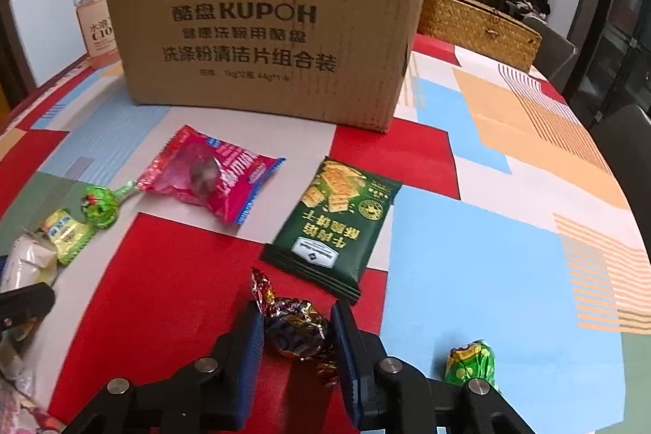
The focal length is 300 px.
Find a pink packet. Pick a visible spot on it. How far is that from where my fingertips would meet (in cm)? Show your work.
Where the fingertips would meet: at (300, 311), depth ≈ 12.9 cm
Pink packet: at (197, 168), depth ≈ 15.9 cm
Ahead = object depth - fingertip depth = 15.9 - 12.9 = 3.0 cm
Right of the fingertips ≈ -5.7 cm
Down from the fingertips ≈ -7.0 cm
Distance = sqrt(ahead^2 + right^2 + down^2) = sqrt(3.0^2 + (-5.7)^2 + (-7.0)^2) = 9.5 cm
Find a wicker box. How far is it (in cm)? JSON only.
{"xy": [451, 18], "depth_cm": 36.3}
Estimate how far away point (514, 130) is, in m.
0.249
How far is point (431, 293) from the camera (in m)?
0.143
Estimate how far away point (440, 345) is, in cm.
12.7
